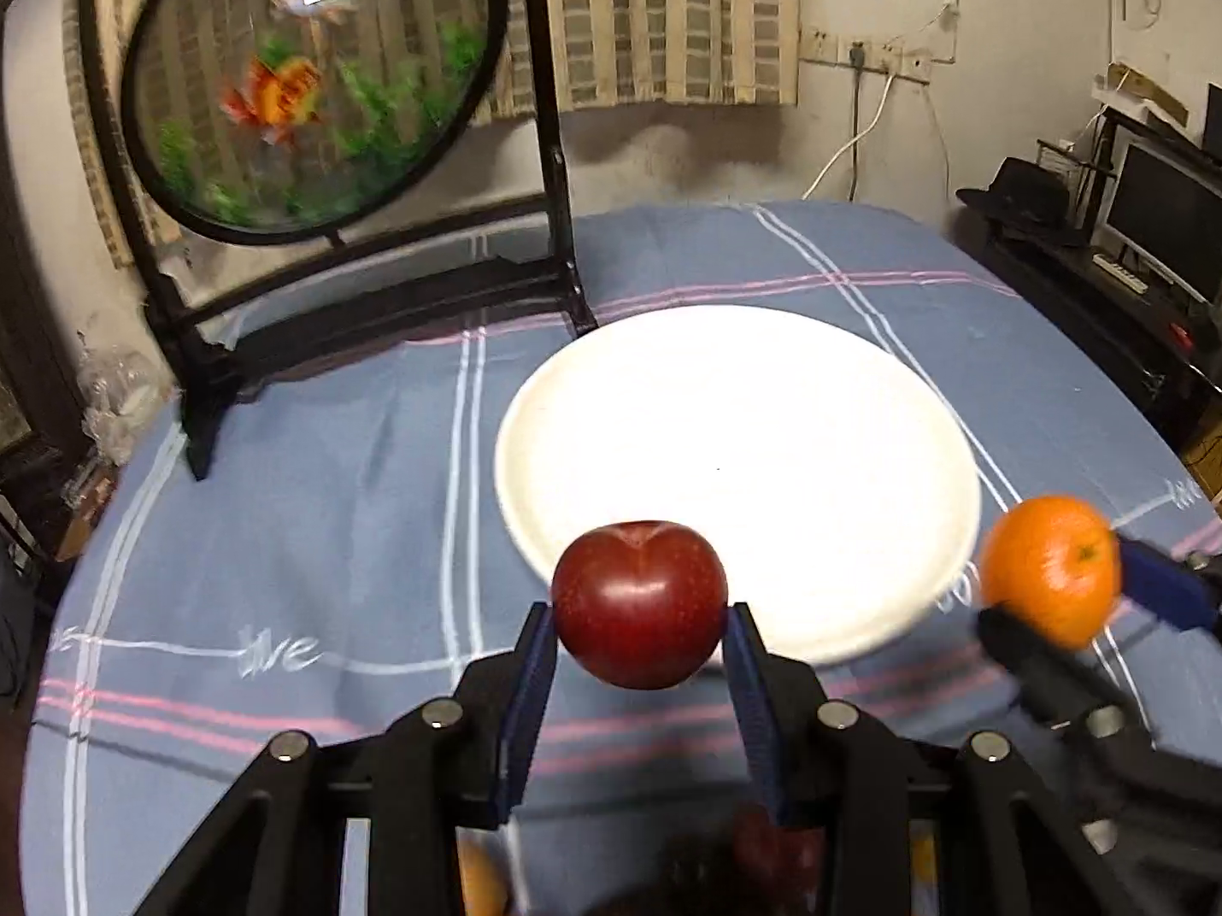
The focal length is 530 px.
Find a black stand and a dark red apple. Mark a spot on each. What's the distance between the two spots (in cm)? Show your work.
Black stand: at (314, 85), depth ≈ 22.5 cm
Dark red apple: at (640, 606), depth ≈ 10.6 cm
Offset in the image plane ≈ 36.3 cm
Depth offset = 22.5 - 10.6 = 11.9 cm
Straight-line distance = √(offset in the image plane² + depth offset²) = √(36.3² + 11.9²) = 38.2 cm
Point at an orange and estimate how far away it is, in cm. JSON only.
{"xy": [1050, 569], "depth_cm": 9.7}
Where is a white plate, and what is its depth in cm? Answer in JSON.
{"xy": [724, 418], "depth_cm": 31.3}
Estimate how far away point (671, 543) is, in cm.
11.4
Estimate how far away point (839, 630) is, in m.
0.205
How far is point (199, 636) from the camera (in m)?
0.219
